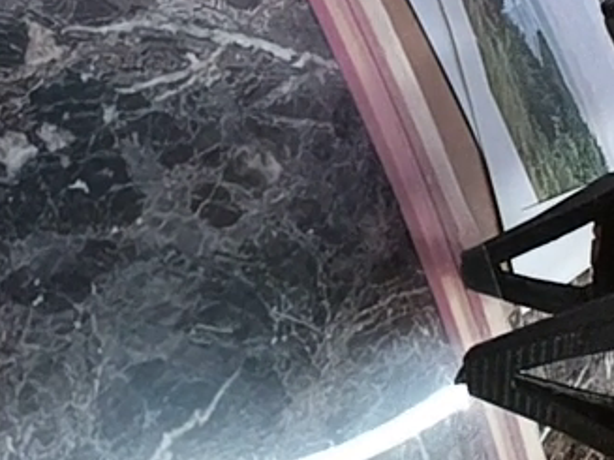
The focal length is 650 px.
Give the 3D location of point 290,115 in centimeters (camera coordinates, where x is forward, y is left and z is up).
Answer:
(23.7, 0.6, 4.2)

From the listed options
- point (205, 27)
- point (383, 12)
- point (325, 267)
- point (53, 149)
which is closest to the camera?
point (53, 149)

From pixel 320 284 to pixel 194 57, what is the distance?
0.09 meters

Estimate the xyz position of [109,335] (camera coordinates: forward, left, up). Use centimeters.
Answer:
(17.6, 5.6, -3.0)

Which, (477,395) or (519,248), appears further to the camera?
(519,248)

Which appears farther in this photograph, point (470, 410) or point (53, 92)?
point (470, 410)

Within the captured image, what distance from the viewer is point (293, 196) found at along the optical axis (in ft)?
0.76

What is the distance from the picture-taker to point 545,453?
13.18 inches

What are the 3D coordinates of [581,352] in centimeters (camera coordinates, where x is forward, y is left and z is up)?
(17.4, -8.0, -3.4)

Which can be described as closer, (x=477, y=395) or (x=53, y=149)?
(x=53, y=149)

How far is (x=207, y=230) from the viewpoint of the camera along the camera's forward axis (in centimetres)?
20.5

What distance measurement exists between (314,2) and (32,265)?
160 mm

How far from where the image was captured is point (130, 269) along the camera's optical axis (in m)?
0.18

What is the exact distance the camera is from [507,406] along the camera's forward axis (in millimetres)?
190

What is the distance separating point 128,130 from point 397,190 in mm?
125

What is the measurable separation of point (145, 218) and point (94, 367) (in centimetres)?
4.7

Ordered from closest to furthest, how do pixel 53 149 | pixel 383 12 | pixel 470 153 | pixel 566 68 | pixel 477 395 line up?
pixel 53 149 → pixel 477 395 → pixel 383 12 → pixel 470 153 → pixel 566 68

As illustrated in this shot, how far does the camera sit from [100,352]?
0.17m

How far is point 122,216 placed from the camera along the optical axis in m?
0.18

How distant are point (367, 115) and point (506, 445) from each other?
0.17m

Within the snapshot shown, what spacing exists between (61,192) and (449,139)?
191mm

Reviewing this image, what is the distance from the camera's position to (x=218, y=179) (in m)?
0.21

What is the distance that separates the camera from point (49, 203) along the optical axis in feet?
0.56
